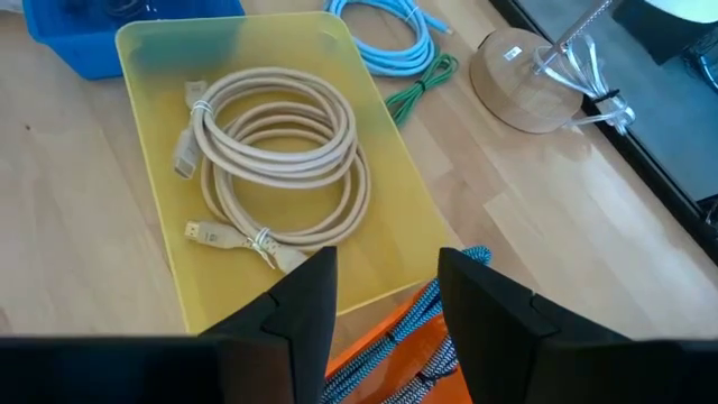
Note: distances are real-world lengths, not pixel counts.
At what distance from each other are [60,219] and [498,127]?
1.419 feet

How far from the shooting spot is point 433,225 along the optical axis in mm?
293

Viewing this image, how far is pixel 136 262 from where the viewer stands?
10.60 inches

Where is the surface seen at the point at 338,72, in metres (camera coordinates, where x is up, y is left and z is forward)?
(0.122, 0.020, 0.348)

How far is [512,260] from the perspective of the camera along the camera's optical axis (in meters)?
0.365

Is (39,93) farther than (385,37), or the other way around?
(385,37)

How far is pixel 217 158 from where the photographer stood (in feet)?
0.904

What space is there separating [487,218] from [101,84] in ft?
1.250

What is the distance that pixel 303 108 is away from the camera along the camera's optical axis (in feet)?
1.137

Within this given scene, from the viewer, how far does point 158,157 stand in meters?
0.303

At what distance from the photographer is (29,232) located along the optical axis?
258 millimetres

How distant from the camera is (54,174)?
0.278 meters

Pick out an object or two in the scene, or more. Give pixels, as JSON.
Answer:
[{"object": "beige cable", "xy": [281, 157]}]

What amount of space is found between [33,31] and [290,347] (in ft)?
1.097

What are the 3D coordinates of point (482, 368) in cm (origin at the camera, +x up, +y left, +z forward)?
(-3.6, -2.7, 7.9)

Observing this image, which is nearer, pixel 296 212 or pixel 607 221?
pixel 296 212

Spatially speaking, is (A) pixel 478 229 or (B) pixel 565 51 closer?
(A) pixel 478 229

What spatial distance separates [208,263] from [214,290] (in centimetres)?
2.1
